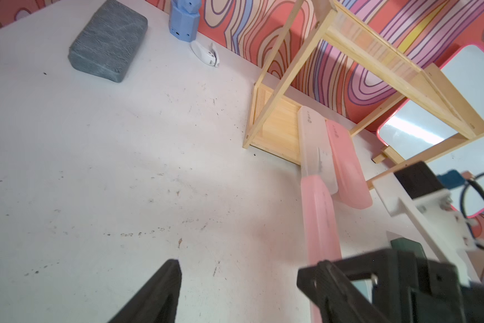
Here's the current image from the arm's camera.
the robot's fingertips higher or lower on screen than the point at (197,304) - higher
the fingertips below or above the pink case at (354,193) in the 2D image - below
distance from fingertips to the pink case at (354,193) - 35.2 cm
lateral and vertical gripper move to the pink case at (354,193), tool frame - 21.0 cm to the right / 13.2 cm down
